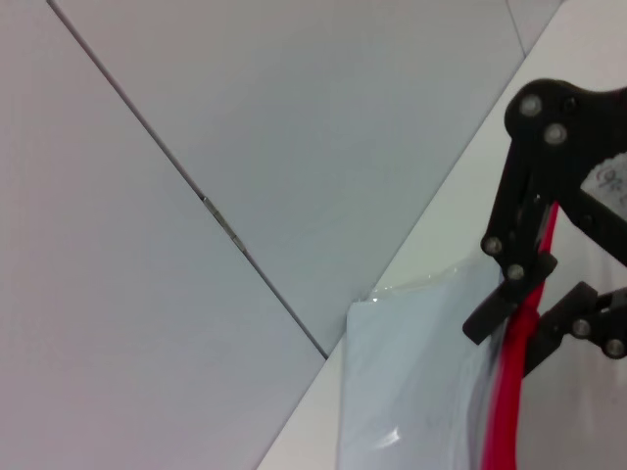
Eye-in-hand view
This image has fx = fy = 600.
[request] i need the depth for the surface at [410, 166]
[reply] Somewhere near 53.9 cm.
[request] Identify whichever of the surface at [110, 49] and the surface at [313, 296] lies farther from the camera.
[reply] That would be the surface at [313, 296].
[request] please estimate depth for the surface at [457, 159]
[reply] The depth is 59.3 cm.
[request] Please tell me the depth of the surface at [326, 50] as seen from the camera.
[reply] Roughly 45.3 cm from the viewpoint.
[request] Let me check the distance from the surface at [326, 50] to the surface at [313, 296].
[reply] Around 18.8 cm, point to point.
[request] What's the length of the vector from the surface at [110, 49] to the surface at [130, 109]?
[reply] 3.4 cm
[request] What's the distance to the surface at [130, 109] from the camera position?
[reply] Depth: 34.7 cm.
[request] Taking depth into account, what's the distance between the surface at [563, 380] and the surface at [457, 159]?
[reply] About 28.9 cm apart.
